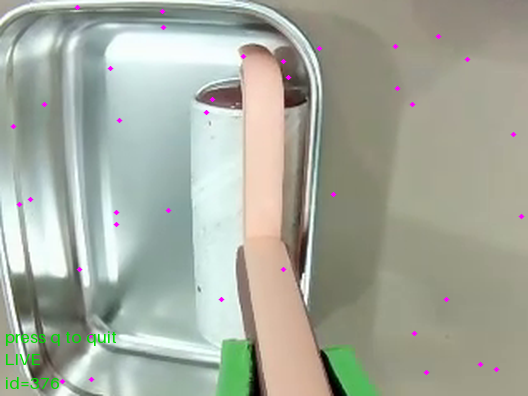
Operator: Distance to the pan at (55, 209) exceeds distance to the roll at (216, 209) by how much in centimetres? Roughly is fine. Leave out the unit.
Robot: 5
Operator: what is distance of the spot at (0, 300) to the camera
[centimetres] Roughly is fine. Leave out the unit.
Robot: 31
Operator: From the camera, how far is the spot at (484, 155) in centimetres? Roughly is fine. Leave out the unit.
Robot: 24
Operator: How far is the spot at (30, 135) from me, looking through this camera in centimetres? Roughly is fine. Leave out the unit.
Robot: 24
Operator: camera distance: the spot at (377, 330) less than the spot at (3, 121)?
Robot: No
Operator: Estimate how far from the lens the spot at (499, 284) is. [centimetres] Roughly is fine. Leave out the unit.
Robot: 25
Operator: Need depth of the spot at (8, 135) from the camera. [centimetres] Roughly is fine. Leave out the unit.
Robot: 22
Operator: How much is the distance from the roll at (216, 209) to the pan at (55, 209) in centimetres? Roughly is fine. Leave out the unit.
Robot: 9
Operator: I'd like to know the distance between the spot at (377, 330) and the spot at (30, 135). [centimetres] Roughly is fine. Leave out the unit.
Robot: 18
